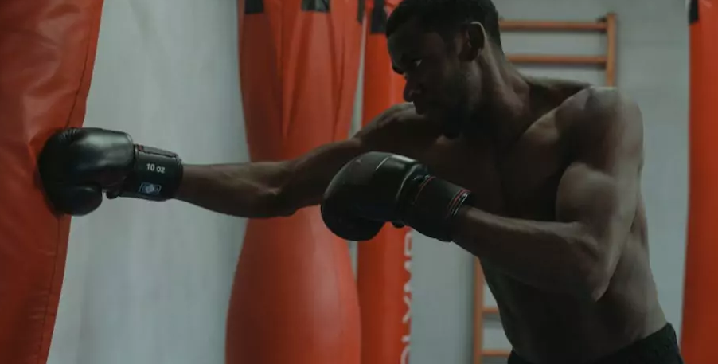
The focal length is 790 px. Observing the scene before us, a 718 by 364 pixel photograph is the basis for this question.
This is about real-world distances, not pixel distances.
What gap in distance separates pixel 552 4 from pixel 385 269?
1.85 m

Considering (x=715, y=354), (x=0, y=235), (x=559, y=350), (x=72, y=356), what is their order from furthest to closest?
(x=715, y=354)
(x=72, y=356)
(x=559, y=350)
(x=0, y=235)

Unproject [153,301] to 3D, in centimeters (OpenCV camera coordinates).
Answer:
(-71, 41, 274)

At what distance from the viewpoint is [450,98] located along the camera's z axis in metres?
1.57

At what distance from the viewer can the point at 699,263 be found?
289 cm

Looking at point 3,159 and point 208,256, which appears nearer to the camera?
point 3,159

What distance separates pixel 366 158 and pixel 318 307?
98 cm

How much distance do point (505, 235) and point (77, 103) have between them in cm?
76

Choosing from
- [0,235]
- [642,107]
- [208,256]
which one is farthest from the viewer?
[642,107]

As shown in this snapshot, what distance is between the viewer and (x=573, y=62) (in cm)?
409

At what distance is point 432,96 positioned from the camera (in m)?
1.56

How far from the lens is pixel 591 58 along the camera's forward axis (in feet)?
13.3

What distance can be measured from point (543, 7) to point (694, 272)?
5.98 feet

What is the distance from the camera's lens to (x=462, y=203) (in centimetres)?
131

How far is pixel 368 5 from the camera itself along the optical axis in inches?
136

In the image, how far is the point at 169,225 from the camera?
9.50 ft

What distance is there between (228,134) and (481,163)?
2.10 meters

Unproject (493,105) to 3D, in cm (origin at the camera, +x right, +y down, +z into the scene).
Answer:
(28, -16, 164)

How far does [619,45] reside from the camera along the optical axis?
4.11 m

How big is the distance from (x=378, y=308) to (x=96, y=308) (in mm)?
1282

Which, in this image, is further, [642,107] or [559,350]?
[642,107]

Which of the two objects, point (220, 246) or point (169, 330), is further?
point (220, 246)

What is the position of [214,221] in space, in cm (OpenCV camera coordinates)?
(-62, 17, 341)
